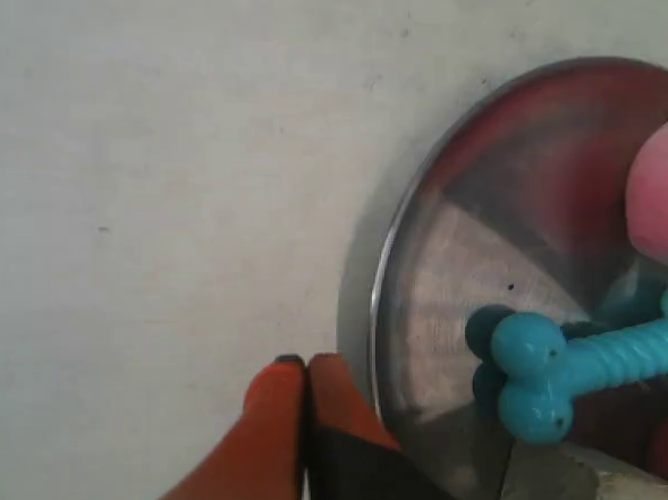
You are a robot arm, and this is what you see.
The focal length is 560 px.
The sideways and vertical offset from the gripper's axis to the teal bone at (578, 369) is 11.7 centimetres to the right and 6.3 centimetres down.
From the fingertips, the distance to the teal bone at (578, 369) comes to 17.1 centimetres.
